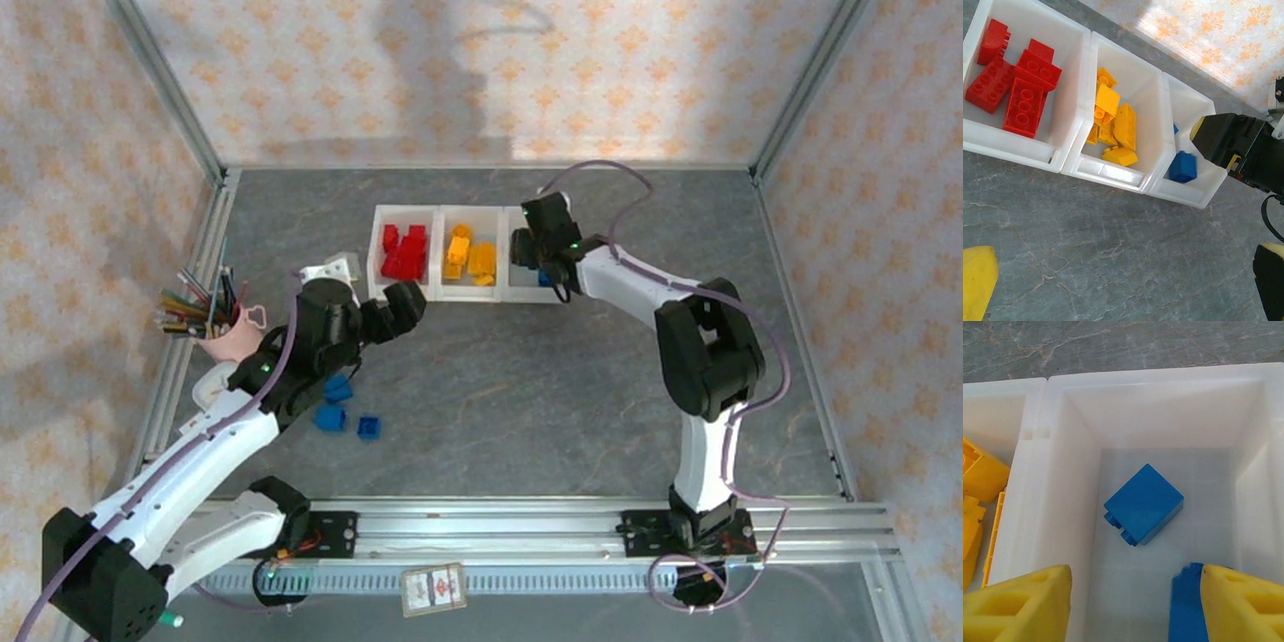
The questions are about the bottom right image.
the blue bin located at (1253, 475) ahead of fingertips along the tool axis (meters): 0.057
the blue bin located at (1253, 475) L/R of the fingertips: right
